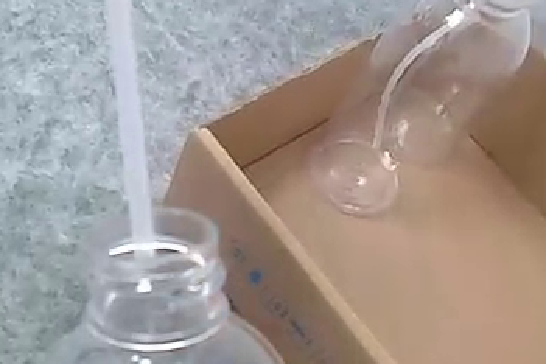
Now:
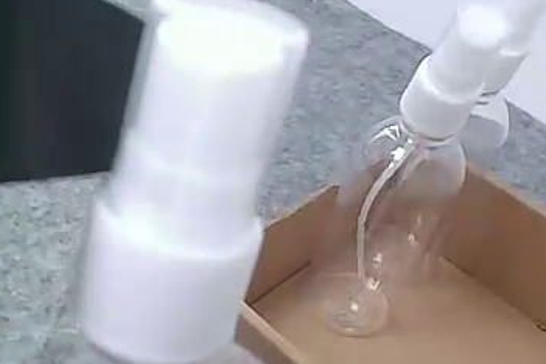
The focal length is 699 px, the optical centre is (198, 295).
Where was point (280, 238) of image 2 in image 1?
[298, 93]
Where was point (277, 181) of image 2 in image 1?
[300, 15]
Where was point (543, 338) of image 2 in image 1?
out of view
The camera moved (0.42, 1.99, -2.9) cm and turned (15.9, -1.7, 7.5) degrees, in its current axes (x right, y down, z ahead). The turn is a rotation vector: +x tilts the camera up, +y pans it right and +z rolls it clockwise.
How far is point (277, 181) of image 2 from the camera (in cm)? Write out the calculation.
In image 1: (300, 15)
Lens distortion: small
Without the rotation = (300, 15) rotated by (-15.9, 1.7, -7.5) degrees = (291, 210)
Disparity in y = 210 - 181 = 29 px
Pixels from centre = 210 - 295 = -85 px
Depth = (focal length · move down - pixels from centre · move ahead) / disparity = (699 · 1.99 - (-85) · (-2.9)) / 29 = (1391.01 - 246.5) / 29 = 1144.51 / 29 = 39.5 cm
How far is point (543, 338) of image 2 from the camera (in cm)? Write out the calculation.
In image 1: out of view, so can't triangulate
Depth by eye ≈ 32.8 cm
